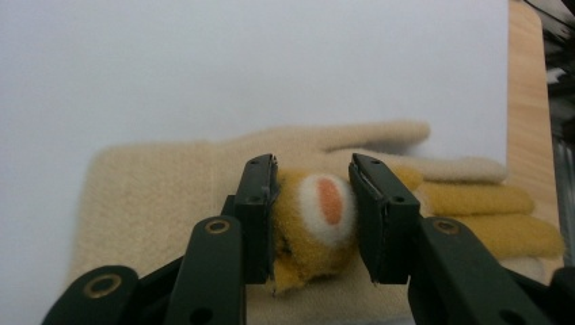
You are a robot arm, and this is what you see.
Query: Do you think the spot at 364,83 or the spot at 197,149 is closer to the camera? Return JSON.
Result: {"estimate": "spot at 197,149"}
Query: What's the camera depth reading for the spot at 152,38 in cm? Return JSON.
Result: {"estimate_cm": 18.7}
Query: Say which is more distant from the camera: the spot at 213,186 or the spot at 162,96. Return JSON.
Result: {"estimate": "spot at 162,96"}
Query: the depth at the spot at 175,57 in cm? Return JSON.
Result: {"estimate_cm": 18.1}
Query: In this image, is the spot at 118,115 over 20 cm away from the camera? Return JSON.
Result: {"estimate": false}
